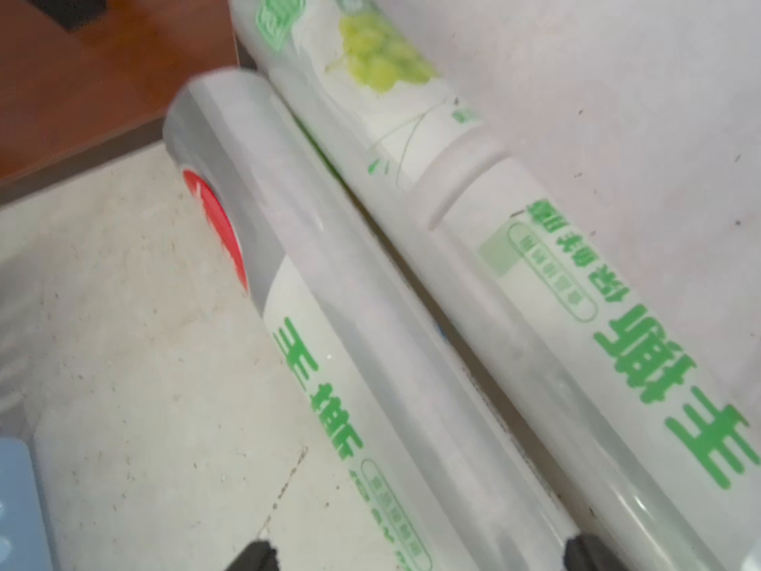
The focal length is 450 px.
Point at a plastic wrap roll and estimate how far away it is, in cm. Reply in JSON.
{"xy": [473, 524], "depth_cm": 11.7}
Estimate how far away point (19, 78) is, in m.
0.23
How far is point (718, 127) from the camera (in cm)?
16.1
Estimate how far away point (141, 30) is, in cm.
21.4
